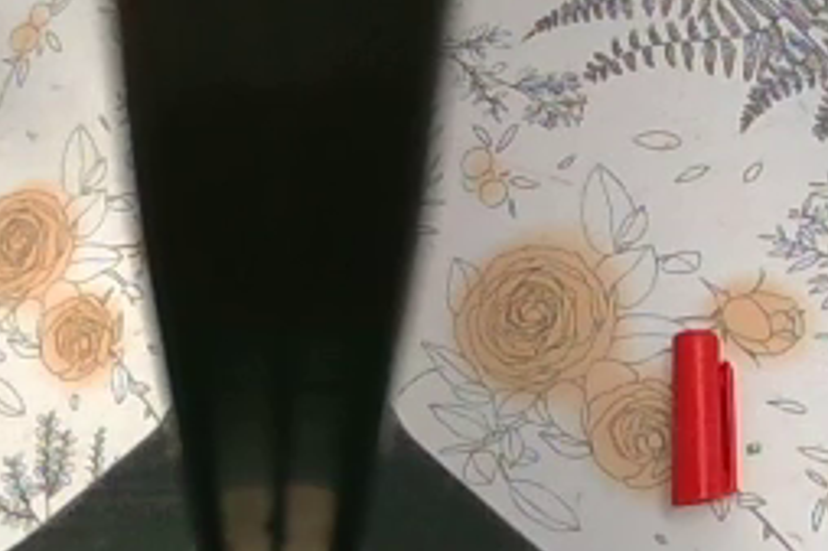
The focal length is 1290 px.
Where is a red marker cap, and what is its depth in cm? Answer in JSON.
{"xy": [702, 425], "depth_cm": 30.0}
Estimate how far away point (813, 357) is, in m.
0.30
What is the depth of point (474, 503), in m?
0.09
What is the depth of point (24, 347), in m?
0.40
